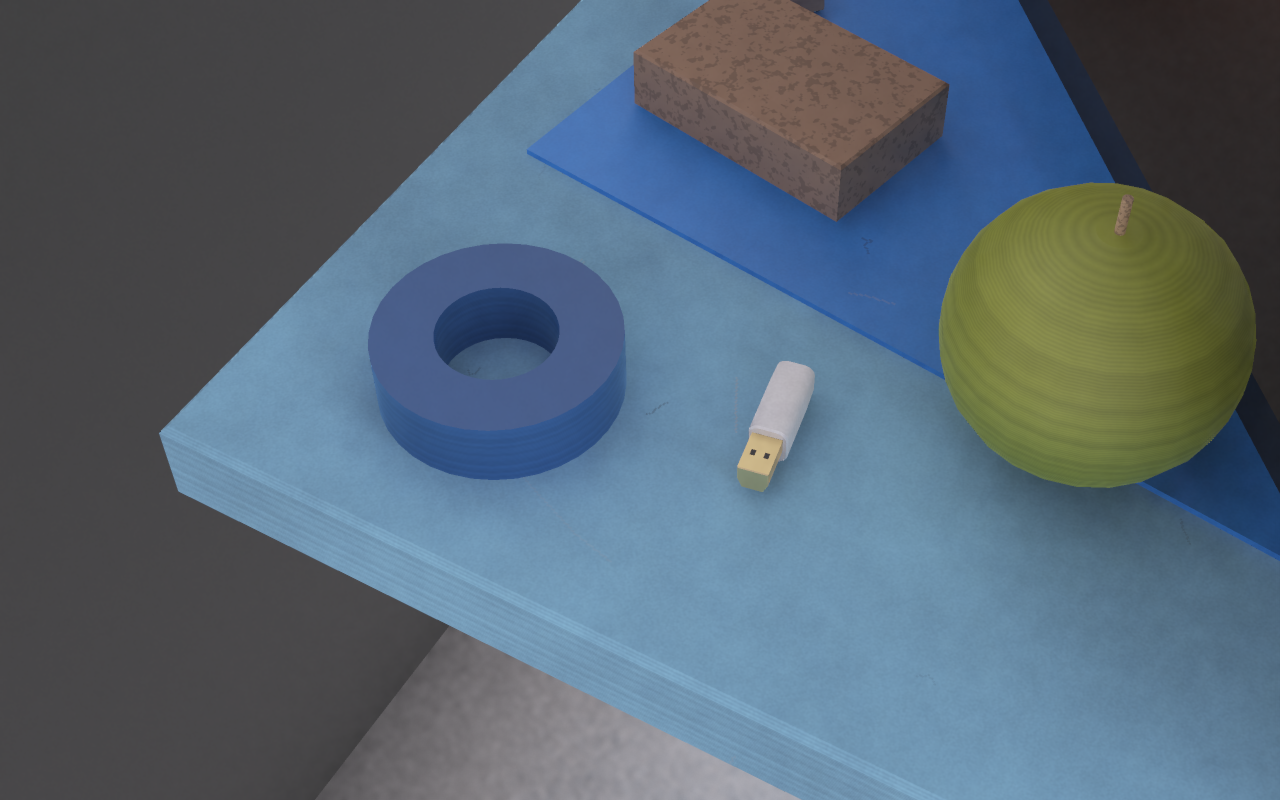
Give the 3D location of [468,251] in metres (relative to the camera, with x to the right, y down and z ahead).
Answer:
(-0.045, -0.039, 0.482)

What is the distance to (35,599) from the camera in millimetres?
1015

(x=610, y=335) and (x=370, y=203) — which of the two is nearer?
(x=610, y=335)

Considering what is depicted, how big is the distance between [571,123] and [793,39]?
0.228 feet

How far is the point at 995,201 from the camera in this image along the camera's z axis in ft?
1.695

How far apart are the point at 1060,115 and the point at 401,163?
708 millimetres

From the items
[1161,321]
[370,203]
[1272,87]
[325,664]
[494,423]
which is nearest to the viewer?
[1161,321]

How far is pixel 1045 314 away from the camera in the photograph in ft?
1.330

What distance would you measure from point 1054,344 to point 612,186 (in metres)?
0.163

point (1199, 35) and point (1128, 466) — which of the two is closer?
point (1128, 466)

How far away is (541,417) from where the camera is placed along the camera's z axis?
0.444 metres

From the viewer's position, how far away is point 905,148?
520 mm

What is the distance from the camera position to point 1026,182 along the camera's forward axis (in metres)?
0.522

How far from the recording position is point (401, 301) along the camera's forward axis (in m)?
0.470

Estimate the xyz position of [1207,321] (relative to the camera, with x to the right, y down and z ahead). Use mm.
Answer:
(126, -17, 405)

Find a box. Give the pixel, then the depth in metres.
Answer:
(791, 98), 0.516 metres

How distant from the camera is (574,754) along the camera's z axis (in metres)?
1.461

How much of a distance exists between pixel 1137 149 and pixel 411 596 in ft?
0.766
